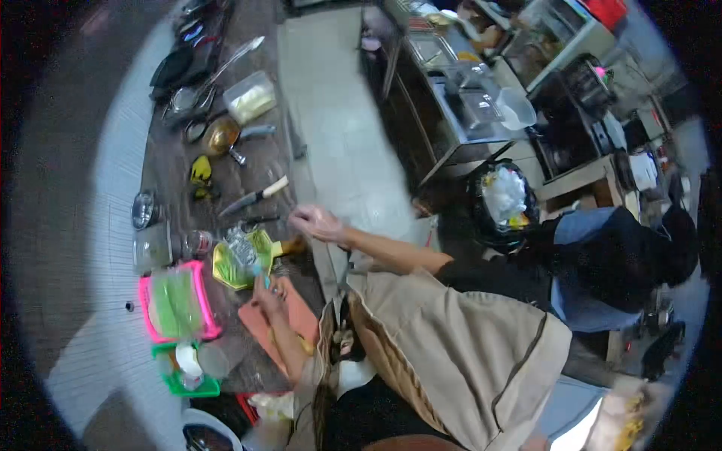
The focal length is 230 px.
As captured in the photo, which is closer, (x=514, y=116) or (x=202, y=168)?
(x=202, y=168)

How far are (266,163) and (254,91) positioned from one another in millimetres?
355

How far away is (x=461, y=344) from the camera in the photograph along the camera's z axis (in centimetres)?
16.2

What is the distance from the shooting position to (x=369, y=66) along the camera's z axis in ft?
5.575

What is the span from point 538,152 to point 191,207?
8.631ft

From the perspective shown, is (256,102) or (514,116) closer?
(256,102)

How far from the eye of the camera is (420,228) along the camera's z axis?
159.4cm

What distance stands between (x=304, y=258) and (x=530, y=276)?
143.3cm

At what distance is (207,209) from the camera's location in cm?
69.7

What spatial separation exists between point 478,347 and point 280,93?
1012mm

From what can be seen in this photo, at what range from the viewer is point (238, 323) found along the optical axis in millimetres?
652

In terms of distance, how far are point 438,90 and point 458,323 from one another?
983mm

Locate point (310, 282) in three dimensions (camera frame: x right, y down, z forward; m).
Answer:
(-0.163, 0.170, 0.681)

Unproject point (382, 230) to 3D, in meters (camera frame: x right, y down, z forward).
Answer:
(0.116, 0.023, 1.440)

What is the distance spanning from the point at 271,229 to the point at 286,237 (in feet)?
0.191

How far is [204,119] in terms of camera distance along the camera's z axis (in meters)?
0.719

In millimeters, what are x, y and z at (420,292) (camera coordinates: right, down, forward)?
(65, 75, 253)

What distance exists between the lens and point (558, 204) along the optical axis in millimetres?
1661

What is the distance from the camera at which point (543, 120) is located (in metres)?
1.425

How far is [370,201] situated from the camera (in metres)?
1.481
